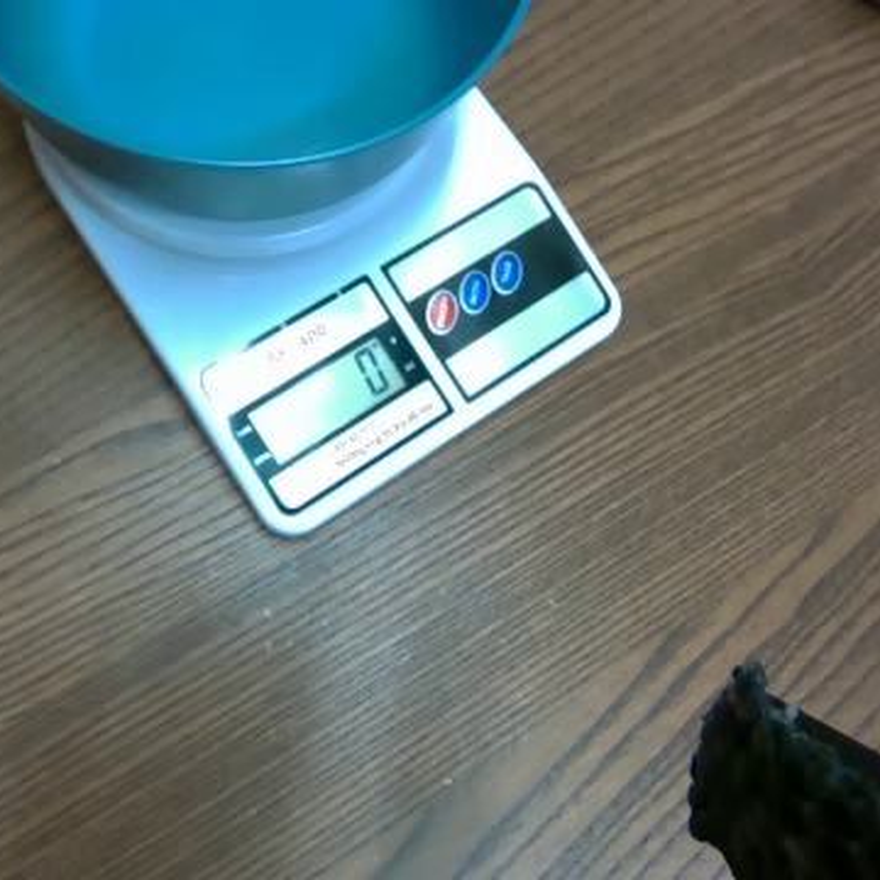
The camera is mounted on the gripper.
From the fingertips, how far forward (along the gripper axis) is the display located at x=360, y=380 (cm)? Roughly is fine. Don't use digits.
Eighteen centimetres
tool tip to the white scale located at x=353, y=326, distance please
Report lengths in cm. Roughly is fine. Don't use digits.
Nineteen centimetres
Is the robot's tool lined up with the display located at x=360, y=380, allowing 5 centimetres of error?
Yes
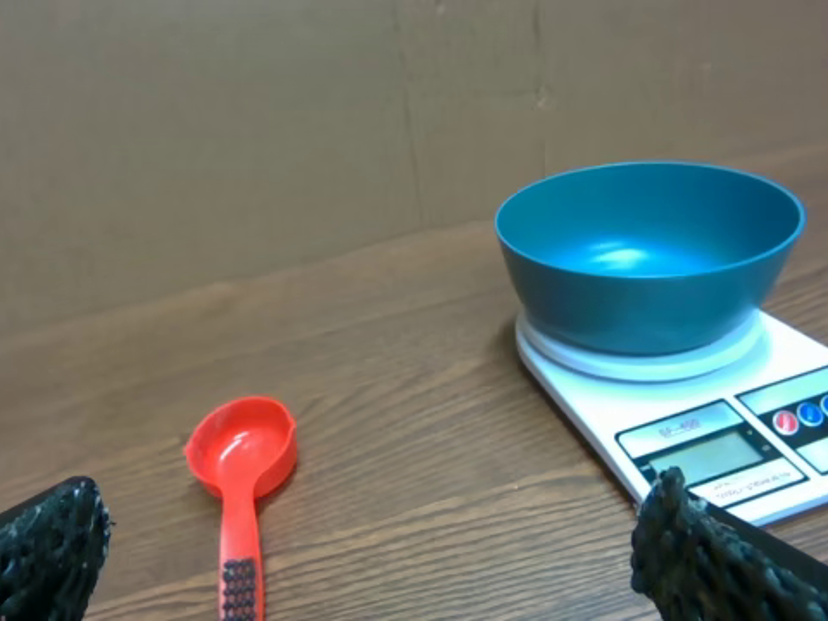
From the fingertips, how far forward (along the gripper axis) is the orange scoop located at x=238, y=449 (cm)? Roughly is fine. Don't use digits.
Twenty centimetres
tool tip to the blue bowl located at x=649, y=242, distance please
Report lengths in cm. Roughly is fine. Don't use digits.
Thirty-seven centimetres
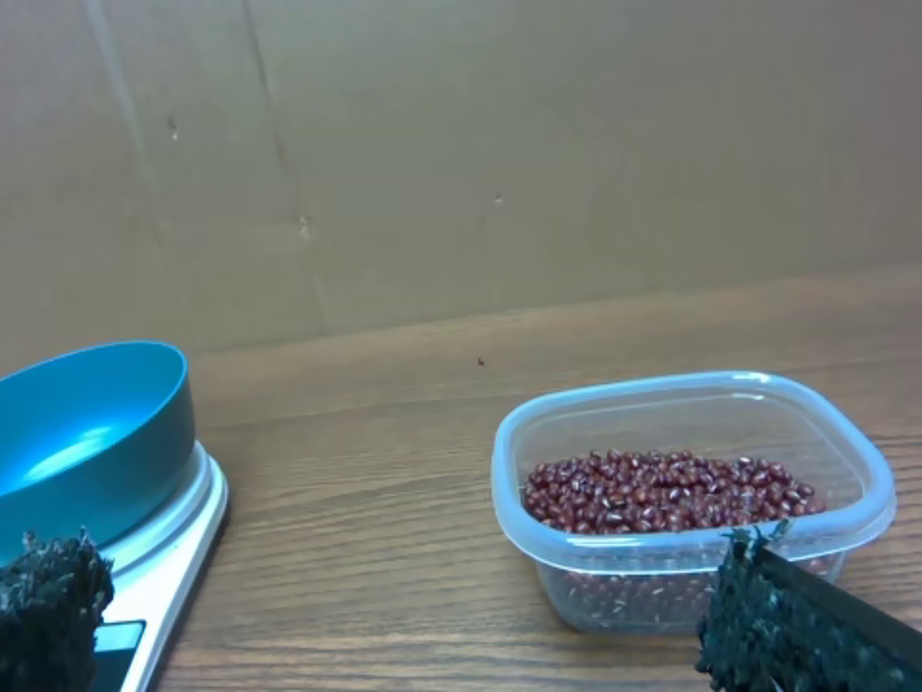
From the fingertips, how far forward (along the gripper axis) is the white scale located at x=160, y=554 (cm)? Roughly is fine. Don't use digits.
Twenty centimetres
